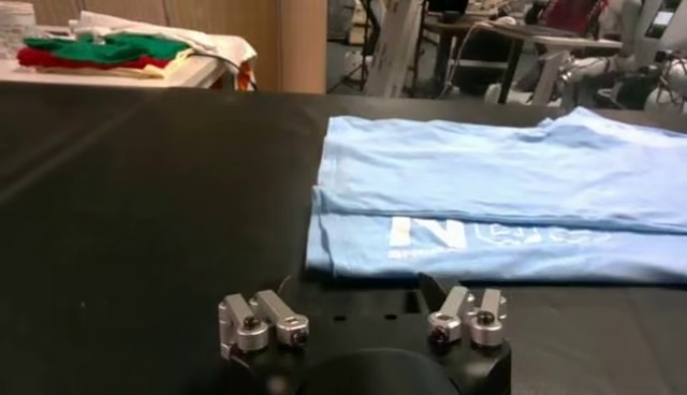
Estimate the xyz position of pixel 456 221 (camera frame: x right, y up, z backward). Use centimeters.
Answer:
(9.5, -2.0, -29.7)

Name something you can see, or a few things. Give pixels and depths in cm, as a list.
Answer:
- white lettering (434,229): 28.5 cm

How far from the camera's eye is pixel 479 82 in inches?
147.16

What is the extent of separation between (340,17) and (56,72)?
5.242m

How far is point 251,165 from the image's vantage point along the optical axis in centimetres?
37.0

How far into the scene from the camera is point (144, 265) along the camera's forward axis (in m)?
0.241

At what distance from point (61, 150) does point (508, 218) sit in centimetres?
45.0

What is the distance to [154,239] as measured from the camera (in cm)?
26.3

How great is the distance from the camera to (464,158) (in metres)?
0.399

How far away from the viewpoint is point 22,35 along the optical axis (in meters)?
0.649

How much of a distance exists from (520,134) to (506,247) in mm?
251

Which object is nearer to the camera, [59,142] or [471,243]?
[471,243]

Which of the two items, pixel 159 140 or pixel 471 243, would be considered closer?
pixel 471 243

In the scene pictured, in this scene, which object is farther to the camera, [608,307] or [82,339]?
[608,307]

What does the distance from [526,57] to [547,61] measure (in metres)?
1.539

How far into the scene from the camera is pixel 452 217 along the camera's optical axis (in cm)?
29.9

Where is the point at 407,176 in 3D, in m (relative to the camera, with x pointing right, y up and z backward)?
(0.065, 0.022, -0.359)

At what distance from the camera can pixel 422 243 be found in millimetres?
269
